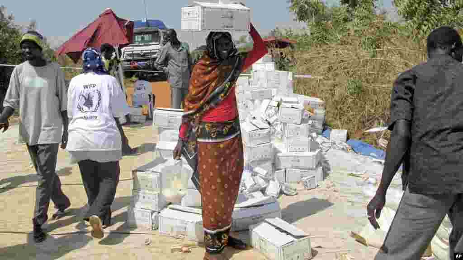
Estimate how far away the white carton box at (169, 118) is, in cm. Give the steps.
Edges: (152, 119), (181, 118)
Actual size ~ 36.7 cm
Apparent size = sqrt((181 - 152)**2 + (119 - 118)**2) = 29 px
Focal length ~ 450 px
Depth = focal length * actual size / apparent size = 450 * 36.7 / 29 = 569.5 cm
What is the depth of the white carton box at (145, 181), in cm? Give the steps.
Edges: (132, 180), (161, 180)
Actual size ~ 29.0 cm
Apparent size = 161 - 132 = 29 px
Depth = focal length * actual size / apparent size = 450 * 29.0 / 29 = 450.0 cm
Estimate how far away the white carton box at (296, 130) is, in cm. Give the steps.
Edges: (282, 131), (310, 131)
Actual size ~ 40.1 cm
Apparent size = 310 - 282 = 28 px
Depth = focal length * actual size / apparent size = 450 * 40.1 / 28 = 644.5 cm
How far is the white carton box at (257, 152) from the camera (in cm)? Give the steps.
Edges: (244, 154), (273, 150)
Actual size ~ 39.9 cm
Apparent size = sqrt((273 - 244)**2 + (154 - 150)**2) = 29 px
Depth = focal length * actual size / apparent size = 450 * 39.9 / 29 = 619.1 cm
